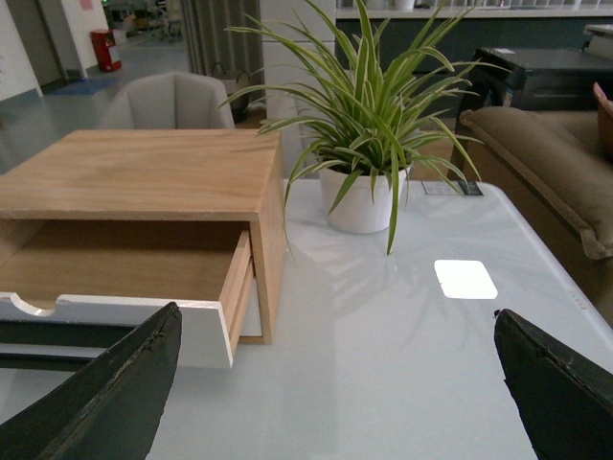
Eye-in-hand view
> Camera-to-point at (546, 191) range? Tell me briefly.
The camera is 113 cm from the point at (546, 191).
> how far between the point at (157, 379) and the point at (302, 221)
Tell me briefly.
Around 72 cm.
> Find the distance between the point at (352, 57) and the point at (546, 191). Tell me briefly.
About 82 cm apart.
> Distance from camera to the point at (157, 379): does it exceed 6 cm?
yes
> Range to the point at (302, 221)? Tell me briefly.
Depth: 80 cm.
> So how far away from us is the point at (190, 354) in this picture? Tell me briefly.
Somewhere near 34 cm.
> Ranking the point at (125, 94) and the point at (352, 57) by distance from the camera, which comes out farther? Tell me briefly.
The point at (125, 94) sits farther back.
